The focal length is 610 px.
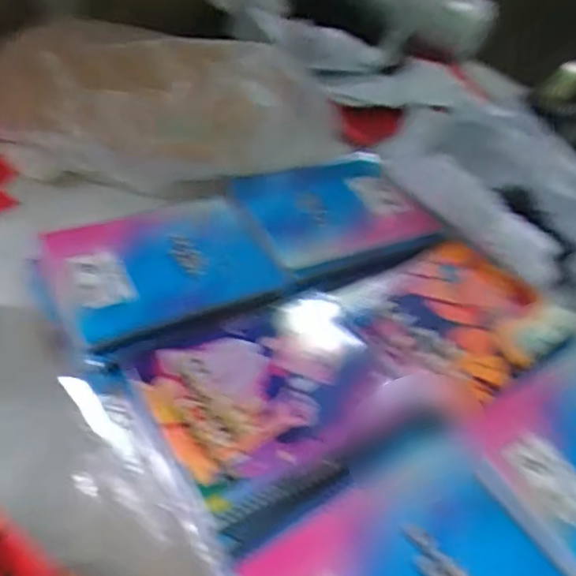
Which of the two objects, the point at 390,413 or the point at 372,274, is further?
the point at 372,274

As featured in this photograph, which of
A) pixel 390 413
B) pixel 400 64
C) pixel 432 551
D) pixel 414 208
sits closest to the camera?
pixel 432 551

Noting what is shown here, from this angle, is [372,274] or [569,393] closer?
[569,393]

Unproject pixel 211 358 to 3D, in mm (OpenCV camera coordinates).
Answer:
(-64, 59, 510)

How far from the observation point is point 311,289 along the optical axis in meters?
0.589

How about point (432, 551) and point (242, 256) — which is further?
point (242, 256)

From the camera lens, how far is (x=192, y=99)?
0.714 m

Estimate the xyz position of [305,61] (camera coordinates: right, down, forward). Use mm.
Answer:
(25, -322, 862)

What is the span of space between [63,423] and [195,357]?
4.46 inches

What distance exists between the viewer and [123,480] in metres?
0.439

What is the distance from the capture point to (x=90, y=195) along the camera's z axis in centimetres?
68.4

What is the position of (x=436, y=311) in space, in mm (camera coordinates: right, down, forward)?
(144, 23, 588)

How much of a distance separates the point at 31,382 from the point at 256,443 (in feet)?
0.636

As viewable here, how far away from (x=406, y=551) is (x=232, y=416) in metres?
0.160

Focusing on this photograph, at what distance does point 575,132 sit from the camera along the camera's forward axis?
0.875 meters

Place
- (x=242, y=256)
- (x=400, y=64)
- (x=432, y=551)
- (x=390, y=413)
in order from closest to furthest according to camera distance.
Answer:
(x=432, y=551)
(x=390, y=413)
(x=242, y=256)
(x=400, y=64)

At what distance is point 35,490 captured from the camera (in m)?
0.436

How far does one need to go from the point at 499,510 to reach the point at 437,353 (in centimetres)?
14.1

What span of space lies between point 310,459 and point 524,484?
6.61 inches

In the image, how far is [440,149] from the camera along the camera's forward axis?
713 mm

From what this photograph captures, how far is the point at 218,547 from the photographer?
41.6cm

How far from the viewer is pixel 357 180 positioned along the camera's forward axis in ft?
2.371

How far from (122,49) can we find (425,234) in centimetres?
39.8
